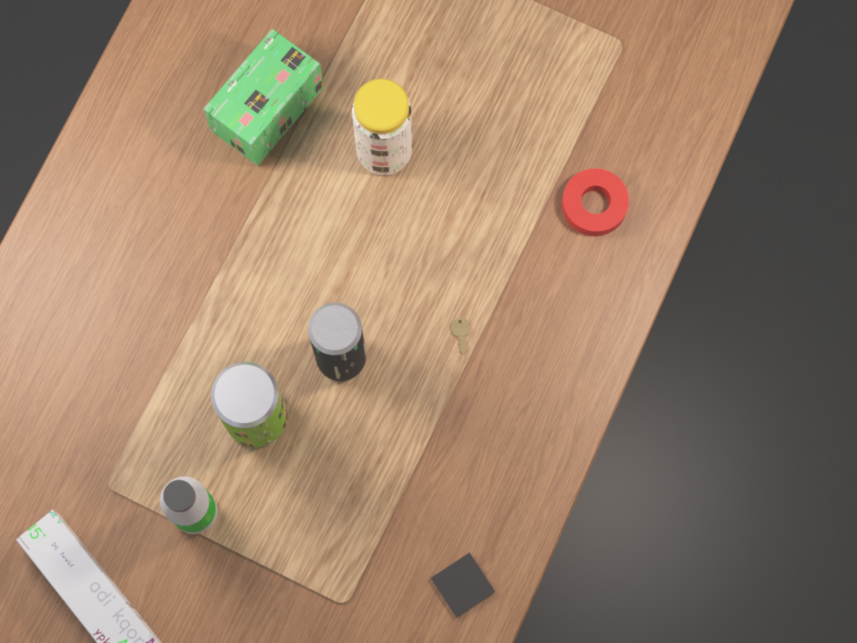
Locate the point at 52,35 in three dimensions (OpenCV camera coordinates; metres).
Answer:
(-0.582, -0.443, 2.643)

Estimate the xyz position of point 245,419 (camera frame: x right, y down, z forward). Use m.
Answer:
(-0.178, 0.095, 1.660)

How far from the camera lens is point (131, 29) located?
1.891 m

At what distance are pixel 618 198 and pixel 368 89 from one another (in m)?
0.301

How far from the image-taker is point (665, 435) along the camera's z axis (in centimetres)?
249.7

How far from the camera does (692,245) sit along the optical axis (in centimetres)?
256.6

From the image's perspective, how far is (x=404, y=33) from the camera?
1.888m

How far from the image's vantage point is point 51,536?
1.722 meters

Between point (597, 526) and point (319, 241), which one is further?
point (597, 526)

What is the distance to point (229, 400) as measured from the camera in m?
1.665

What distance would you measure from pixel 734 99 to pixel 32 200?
2.534 feet

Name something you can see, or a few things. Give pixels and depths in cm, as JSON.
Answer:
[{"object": "bottle", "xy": [188, 505], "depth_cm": 164.3}]

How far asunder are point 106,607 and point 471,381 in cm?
43.9

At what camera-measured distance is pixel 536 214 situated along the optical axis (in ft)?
6.032

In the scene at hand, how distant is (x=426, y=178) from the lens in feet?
6.062

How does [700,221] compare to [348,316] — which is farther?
[700,221]

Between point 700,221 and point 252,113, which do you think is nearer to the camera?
point 252,113

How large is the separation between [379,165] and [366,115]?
0.105 metres
